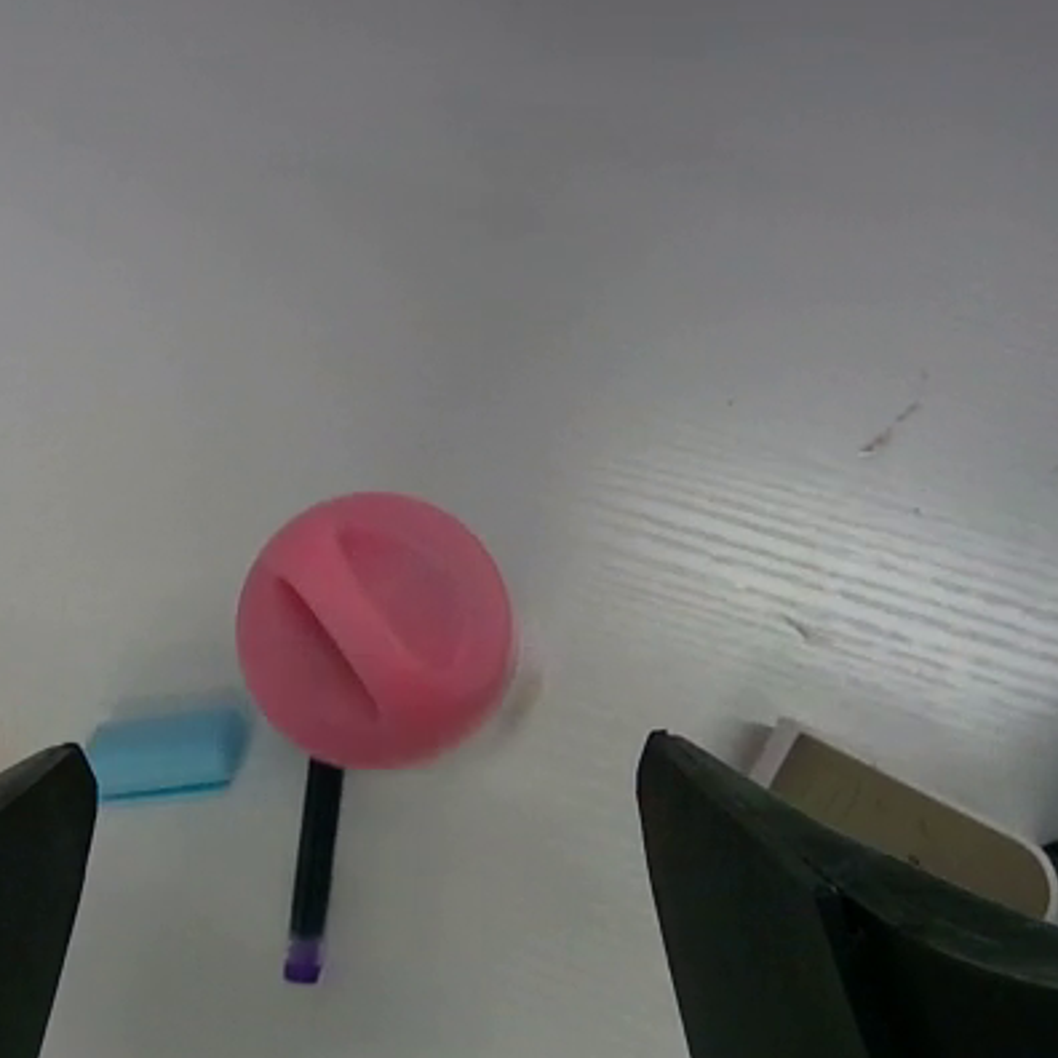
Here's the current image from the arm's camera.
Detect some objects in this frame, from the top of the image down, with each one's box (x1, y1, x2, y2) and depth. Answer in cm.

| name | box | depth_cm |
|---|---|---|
| pink round cup | [238, 494, 516, 769] | 14.4 |
| blue highlighter cap | [85, 705, 248, 804] | 26.4 |
| black marker | [283, 759, 345, 983] | 26.8 |

